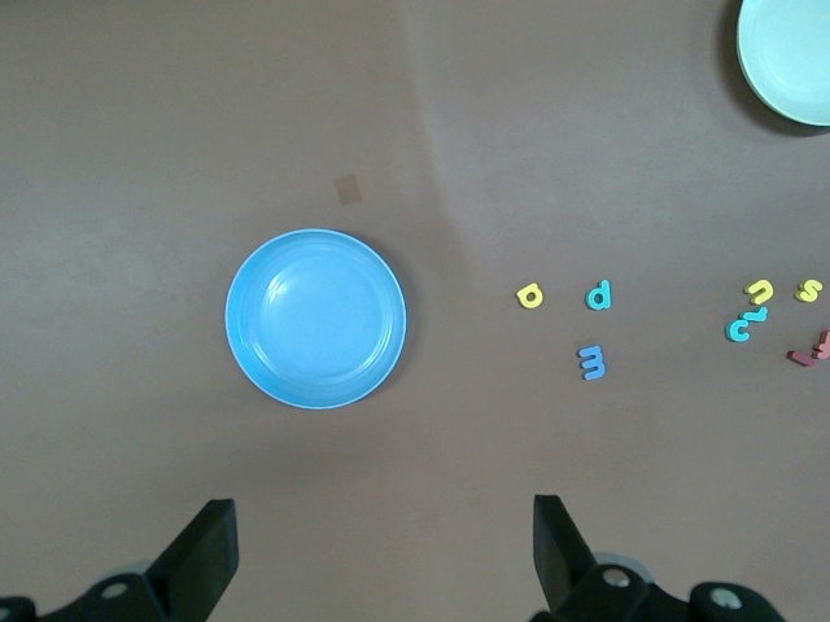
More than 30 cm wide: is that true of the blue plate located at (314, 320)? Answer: no
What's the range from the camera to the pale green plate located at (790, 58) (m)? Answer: Looking through the camera, the pale green plate located at (790, 58) is about 0.529 m away.
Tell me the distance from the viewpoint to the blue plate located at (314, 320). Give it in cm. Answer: The camera sees the blue plate located at (314, 320) at a depth of 56.7 cm.
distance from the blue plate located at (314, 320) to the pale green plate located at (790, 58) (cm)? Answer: A straight line from the blue plate located at (314, 320) to the pale green plate located at (790, 58) would be 58.3 cm long.
